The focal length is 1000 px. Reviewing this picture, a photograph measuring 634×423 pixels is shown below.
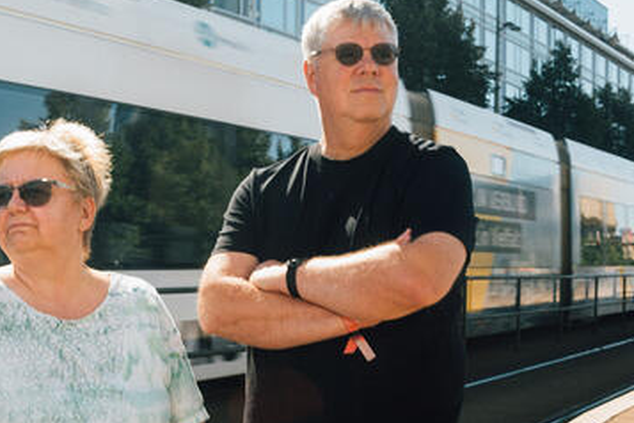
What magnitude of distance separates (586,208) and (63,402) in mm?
16958

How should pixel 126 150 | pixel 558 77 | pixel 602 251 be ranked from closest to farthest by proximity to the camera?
1. pixel 126 150
2. pixel 602 251
3. pixel 558 77

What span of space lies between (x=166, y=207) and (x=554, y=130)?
2911 centimetres

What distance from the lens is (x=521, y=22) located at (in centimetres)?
5662

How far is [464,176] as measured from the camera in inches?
83.4

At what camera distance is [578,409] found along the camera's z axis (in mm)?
8898

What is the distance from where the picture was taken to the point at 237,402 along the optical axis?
29.0ft

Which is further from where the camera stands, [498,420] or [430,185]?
[498,420]

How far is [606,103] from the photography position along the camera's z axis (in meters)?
41.6

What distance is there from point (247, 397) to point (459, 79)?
25899mm

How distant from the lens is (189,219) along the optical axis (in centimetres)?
821

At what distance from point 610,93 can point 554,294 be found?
28246 millimetres

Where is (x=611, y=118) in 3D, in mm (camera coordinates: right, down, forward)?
(11927, -3714, 42211)

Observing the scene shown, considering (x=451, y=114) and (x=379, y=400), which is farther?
(x=451, y=114)

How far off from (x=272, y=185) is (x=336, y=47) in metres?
0.34

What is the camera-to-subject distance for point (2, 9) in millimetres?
6376

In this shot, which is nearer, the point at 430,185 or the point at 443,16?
the point at 430,185

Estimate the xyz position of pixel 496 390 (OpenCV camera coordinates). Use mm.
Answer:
(1815, 1816, 10175)

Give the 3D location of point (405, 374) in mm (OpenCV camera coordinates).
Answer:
(174, 320, 1963)

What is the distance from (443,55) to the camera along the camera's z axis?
1079 inches

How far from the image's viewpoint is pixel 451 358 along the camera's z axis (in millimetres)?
2008

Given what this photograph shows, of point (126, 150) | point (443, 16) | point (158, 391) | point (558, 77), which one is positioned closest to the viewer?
point (158, 391)

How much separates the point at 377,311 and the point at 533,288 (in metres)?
13.2
